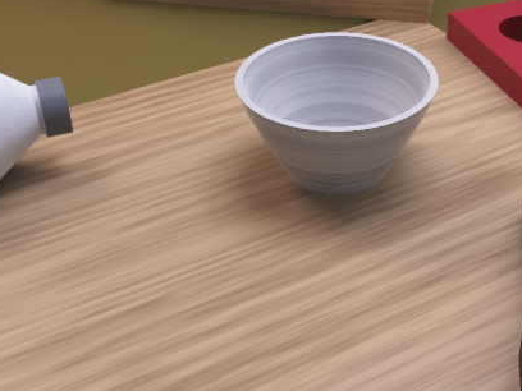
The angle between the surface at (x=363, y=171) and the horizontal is 63°.
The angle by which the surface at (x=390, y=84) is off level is 66°.
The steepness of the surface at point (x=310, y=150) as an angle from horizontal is 67°.
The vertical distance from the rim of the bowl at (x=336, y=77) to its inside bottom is 5.2 centimetres.
